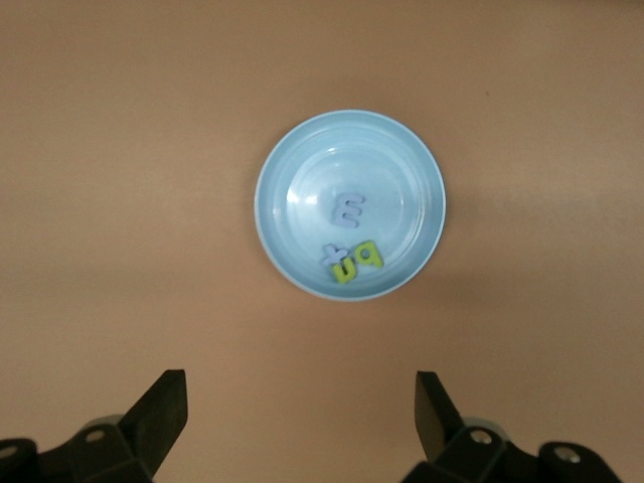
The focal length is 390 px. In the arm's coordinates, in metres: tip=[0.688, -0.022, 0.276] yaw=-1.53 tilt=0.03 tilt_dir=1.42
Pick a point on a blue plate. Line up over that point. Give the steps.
Blue plate: pixel (349, 195)
Going straight down, the gripper lands at: (323, 282)
Gap right in the picture: about 0.030 m
Gap up in the picture: about 0.094 m
Picture right, in the arm's axes = (cos(yaw), sin(yaw)) = (cos(-1.53), sin(-1.53)) = (0.041, -0.999)
Picture up, in the arm's axes = (-sin(yaw), cos(yaw)) = (0.999, 0.041)
Move = gap right * picture right + gap up * picture up = 0.030 * (0.041, -0.999) + 0.094 * (0.999, 0.041) = (0.095, -0.026) m
Goal = tip + move = (0.688, -0.022) + (0.095, -0.026) = (0.783, -0.048) m
Distance to move = sqrt(0.095^2 + (-0.026)^2) = 0.098 m
Already lined up (within 0.02 m)? 0.098 >= 0.02, so no
